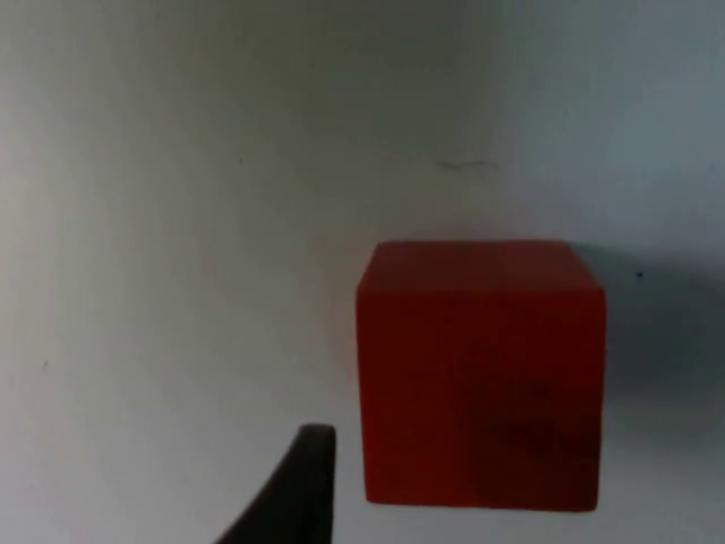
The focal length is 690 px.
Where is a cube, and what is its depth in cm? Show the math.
Location: (482, 333)
Opposite edges: (359, 376), (603, 376)
Size in the image = 603 − 359 = 244 px
True size ≈ 4.9 cm
Depth = focal length × true size ÷ size in the image = 690 × 4.9 ÷ 244 = 13.9 cm
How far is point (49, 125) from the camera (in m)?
0.19
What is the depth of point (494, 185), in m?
0.18
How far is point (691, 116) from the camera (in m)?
0.17
